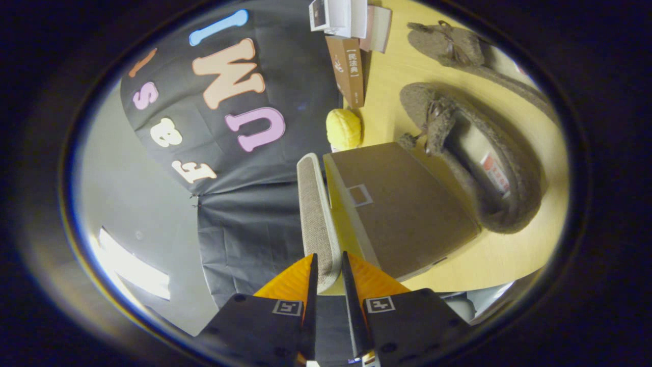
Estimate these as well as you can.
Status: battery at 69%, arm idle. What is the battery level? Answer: 69%
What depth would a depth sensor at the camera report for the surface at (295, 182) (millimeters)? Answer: 1308 mm
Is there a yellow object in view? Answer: Yes, a small yellow one.
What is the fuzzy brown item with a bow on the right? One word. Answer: Shoe
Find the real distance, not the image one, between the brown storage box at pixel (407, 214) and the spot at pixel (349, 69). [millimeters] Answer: 406 mm
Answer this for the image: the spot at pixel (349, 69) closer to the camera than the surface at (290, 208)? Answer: yes
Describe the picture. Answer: A gripper with black and orange fingers reaches over a table holding a brown box, fuzzy brown shoes, a small yellow object and a black cloth printed with colorful letters.
